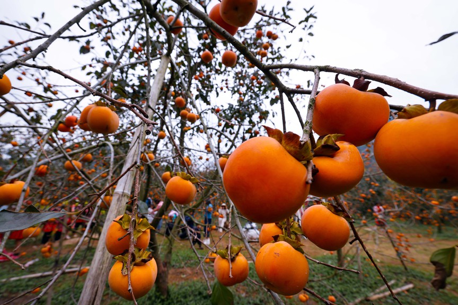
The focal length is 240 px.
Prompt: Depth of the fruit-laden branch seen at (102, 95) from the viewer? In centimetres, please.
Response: I'd say 40 cm.

